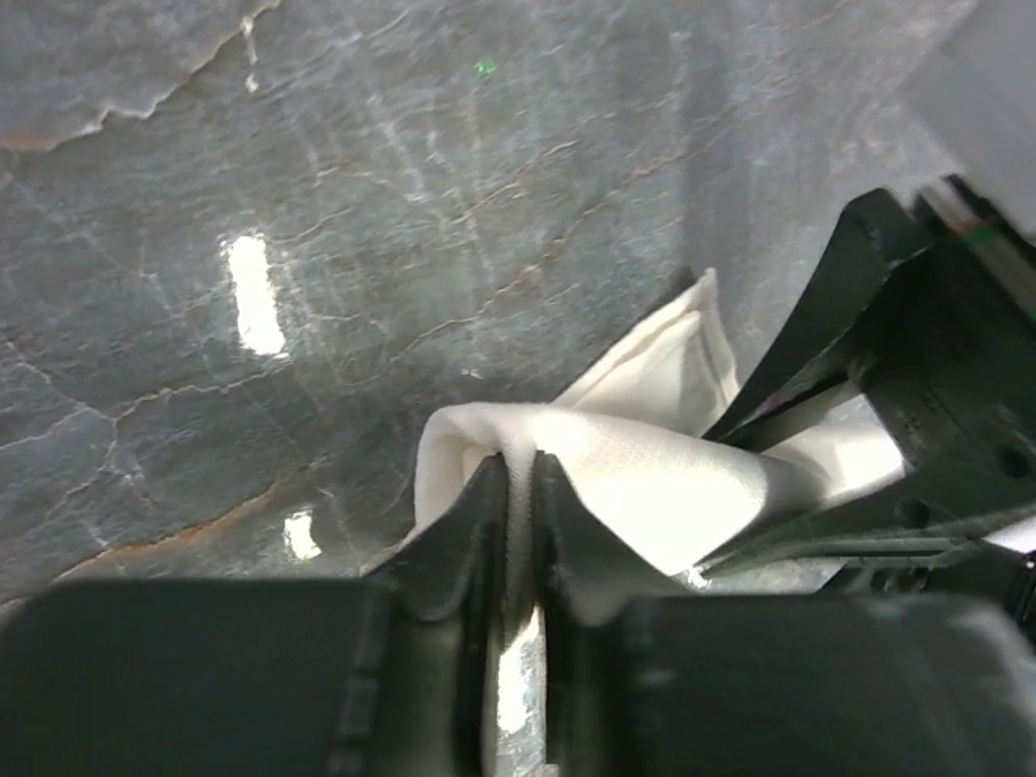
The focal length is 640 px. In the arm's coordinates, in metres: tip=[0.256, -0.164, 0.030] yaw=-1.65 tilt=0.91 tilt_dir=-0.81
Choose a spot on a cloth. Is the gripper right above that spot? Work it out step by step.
Cloth: pixel (674, 492)
Spot straight below the gripper: (458, 443)
Gap right in the image ≈ 0.051 m
Gap up in the image ≈ -0.018 m
Image right, in the arm's axes = (cos(yaw), sin(yaw)) = (cos(-1.65), sin(-1.65)) = (-0.079, -0.997)
Image up, in the arm's axes = (-sin(yaw), cos(yaw)) = (0.997, -0.079)
Move = gap right * image right + gap up * image up = 0.051 * (-0.079, -0.997) + (-0.018) * (0.997, -0.079) = (-0.022, -0.049) m
Target = tip + move = (0.256, -0.164) + (-0.022, -0.049) = (0.234, -0.213) m
Distance to move = sqrt((-0.022)^2 + (-0.049)^2) = 0.054 m
Lined up (within 0.02 m)? 0.054 >= 0.02, so no
